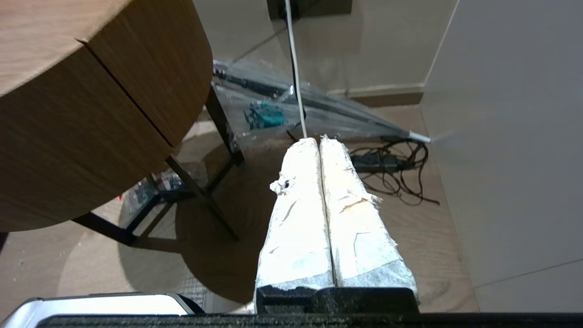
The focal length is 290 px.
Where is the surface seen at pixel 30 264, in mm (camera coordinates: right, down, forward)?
(-673, 255, 749)

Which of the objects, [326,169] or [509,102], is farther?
[509,102]

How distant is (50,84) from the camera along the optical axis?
21.0 cm

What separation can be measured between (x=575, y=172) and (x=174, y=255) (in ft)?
2.532

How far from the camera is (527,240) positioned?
0.449 meters

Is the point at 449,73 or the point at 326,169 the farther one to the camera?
the point at 449,73

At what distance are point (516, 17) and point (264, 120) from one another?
507 mm

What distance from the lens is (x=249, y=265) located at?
70.6 centimetres

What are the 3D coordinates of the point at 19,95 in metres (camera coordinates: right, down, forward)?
(-0.187, -0.048, 0.200)

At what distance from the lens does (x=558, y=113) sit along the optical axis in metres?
0.373

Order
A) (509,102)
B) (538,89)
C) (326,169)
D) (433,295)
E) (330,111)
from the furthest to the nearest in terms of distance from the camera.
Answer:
(330,111) → (433,295) → (509,102) → (538,89) → (326,169)

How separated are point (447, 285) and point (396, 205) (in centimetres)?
20.9

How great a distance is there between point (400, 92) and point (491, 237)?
454 mm

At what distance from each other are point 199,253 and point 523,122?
0.706 metres

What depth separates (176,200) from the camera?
2.622ft

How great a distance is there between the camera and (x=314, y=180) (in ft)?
0.306

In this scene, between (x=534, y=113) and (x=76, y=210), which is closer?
(x=76, y=210)

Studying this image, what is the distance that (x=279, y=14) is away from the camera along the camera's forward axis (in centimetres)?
62.1

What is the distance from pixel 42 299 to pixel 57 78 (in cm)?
42.9

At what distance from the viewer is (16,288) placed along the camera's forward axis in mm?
722

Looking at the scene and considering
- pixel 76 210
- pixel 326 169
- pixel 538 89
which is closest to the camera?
pixel 326 169

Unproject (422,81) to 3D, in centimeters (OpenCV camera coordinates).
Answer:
(36.7, -23.4, 81.3)

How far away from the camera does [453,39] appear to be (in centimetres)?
63.2
